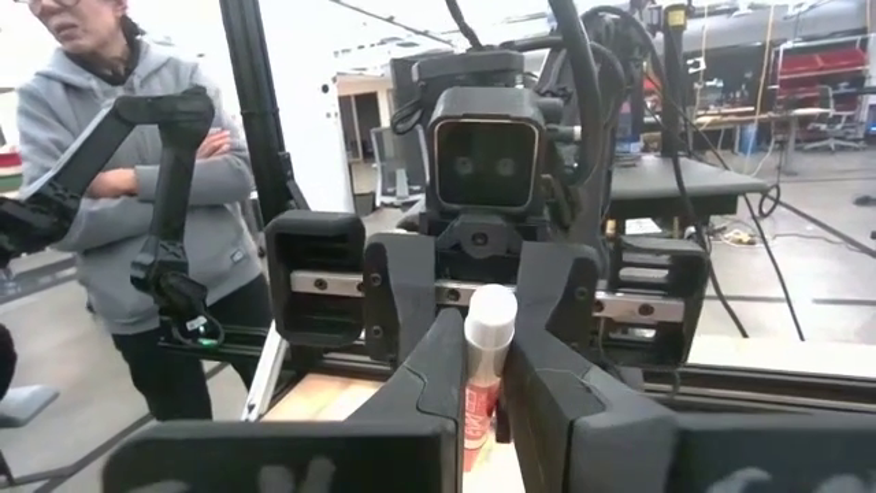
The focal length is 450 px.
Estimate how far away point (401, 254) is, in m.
0.17
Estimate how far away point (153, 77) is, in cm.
73.4
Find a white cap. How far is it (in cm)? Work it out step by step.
Position in the image: (490, 317)
Edge pixels: (486, 350), (495, 285)
Apparent size = √((495 - 486)² + (350 - 285)²) = 66 px
True size ≈ 1.3 cm
Distance from the camera = focal length × true size / apparent size = 450 × 1.3 / 66 = 8.9 cm
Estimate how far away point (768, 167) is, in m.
4.12
